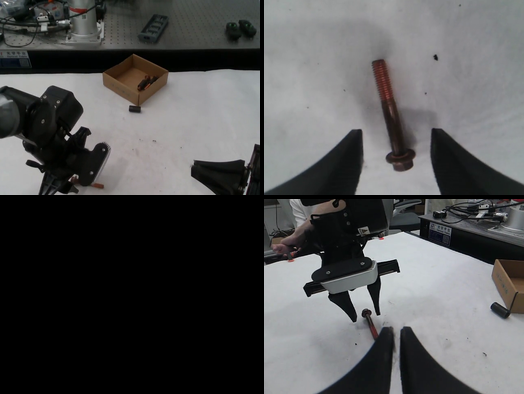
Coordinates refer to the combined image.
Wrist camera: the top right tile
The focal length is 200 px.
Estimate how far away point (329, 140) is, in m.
0.16
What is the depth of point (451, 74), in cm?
13.2
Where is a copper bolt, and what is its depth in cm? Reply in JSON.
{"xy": [391, 114], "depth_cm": 13.6}
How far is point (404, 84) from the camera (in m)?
0.14
